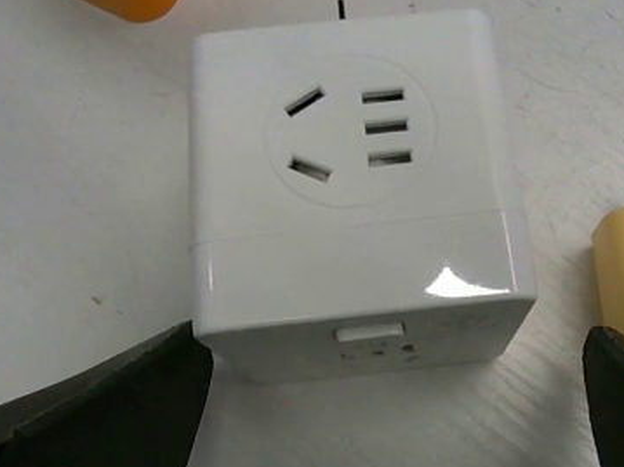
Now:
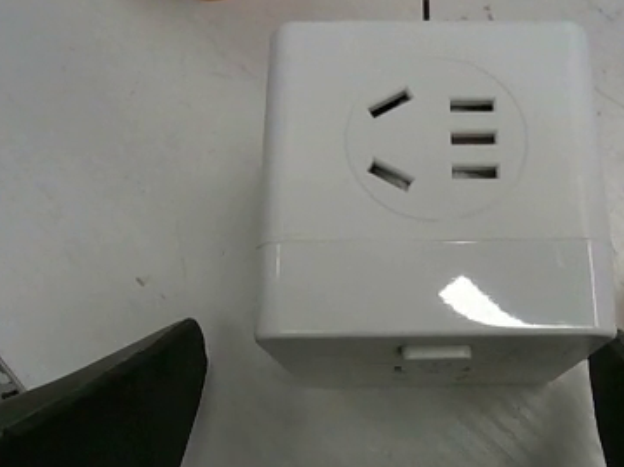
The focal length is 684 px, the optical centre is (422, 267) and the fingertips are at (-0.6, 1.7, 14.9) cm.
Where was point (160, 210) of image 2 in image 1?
[110, 230]
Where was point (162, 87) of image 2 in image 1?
[102, 111]
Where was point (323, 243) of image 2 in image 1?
[250, 239]
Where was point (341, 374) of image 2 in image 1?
[290, 366]
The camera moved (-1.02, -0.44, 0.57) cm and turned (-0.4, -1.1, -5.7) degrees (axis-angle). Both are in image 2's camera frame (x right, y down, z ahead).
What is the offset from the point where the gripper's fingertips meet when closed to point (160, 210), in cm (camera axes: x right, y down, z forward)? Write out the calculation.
Same point in image 1: (110, 230)
Lens distortion: small
Corrected for the turn = (110, 230) rotated by (0.4, 1.1, 5.7) degrees = (131, 196)
Shift in x = 131 - 160 = -29 px
Pixels from centre = 131 - 422 = -291 px
Depth = (focal length · move right - pixels from centre · move ahead) / shift = (684 · (-1.02) - (-291) · 0.57) / (-29) = (-697.68 - (-165.87)) / (-29) = -531.81 / (-29) = 18.3 cm
Right of the camera = (x - centre x) · depth / focal length = (160 - 422) · 18.3 / 684 = -7.0 cm
Down from the camera = (y - centre y) · depth / focal length = (210 - 267) · 18.3 / 684 = -1.5 cm
Offset = (right, down, depth) - fingertips = (-7.0, -1.5, 18.3) - (-0.6, 1.7, 14.9) = (-6.4, -3.2, 3.4) cm
Between the fingers? no
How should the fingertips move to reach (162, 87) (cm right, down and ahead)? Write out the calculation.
Same point in image 1: (102, 111)
Lens distortion: small
Corrected for the turn = (102, 111) rotated by (0.4, 1.1, 5.7) degrees = (134, 77)
Shift in x = 134 - 162 = -28 px
Pixels from centre = 134 - 422 = -288 px
Depth = (focal length · move right - pixels from centre · move ahead) / shift = (684 · (-1.02) - (-288) · 0.57) / (-28) = (-697.68 - (-164.16)) / (-28) = -533.52 / (-28) = 19.1 cm
Right of the camera = (x - centre x) · depth / focal length = (162 - 422) · 19.1 / 684 = -7.3 cm
Down from the camera = (y - centre y) · depth / focal length = (87 - 267) · 19.1 / 684 = -5.0 cm
Offset = (right, down, depth) - fingertips = (-7.3, -5.0, 19.1) - (-0.6, 1.7, 14.9) = (-6.7, -6.7, 4.2) cm
Between the fingers? no
